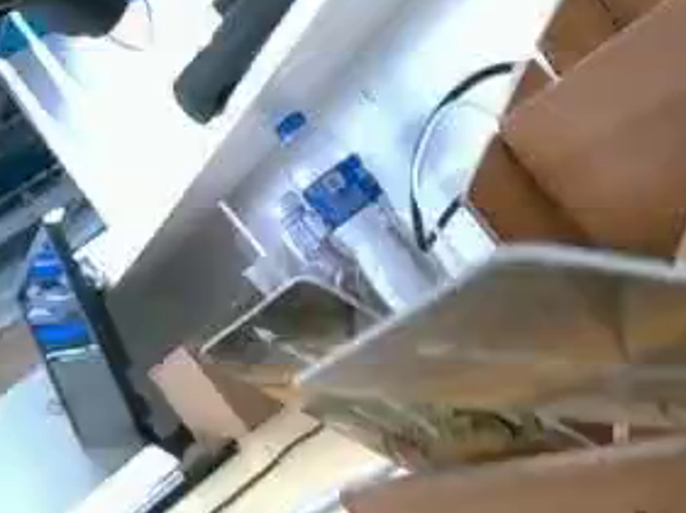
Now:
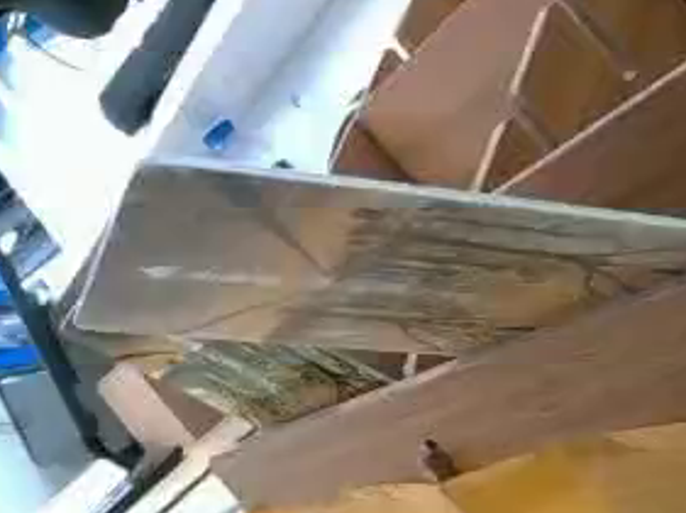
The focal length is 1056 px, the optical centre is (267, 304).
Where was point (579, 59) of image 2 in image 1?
out of view
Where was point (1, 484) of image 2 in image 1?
[46, 464]
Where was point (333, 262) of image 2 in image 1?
[646, 351]
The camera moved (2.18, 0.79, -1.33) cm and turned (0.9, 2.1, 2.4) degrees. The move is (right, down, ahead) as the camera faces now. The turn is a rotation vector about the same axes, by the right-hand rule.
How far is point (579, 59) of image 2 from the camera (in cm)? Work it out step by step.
Same point in image 1: out of view, so can't triangulate
Depth ≈ 17.8 cm
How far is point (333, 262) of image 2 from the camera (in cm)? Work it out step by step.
Same point in image 1: (646, 351)
Lens distortion: small
Corrected for the turn = (646, 351) rotated by (-0.9, -2.1, -2.4) degrees = (605, 352)
Parallax in x = 605 - 333 = 272 px
Pixels from centre = 605 - 267 = 338 px
Depth = (focal length × move right - pixels from centre × move ahead) / parallax = (1056 × 2.18 - 338 × (-1.33)) / 272 = (2302.08 - (-449.54)) / 272 = 2751.62 / 272 = 10.1 cm
